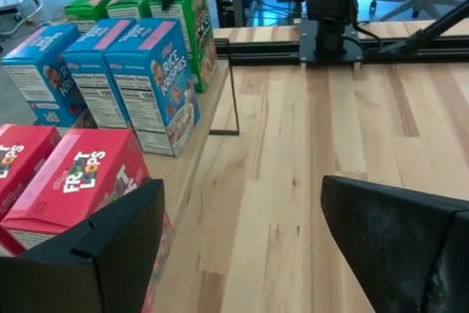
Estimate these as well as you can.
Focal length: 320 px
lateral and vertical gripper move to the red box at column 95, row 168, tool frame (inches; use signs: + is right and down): -2.9, 0.8
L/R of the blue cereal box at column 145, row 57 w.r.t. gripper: left
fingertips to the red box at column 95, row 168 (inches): 3.8
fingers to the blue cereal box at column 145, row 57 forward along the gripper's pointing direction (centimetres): 17.4
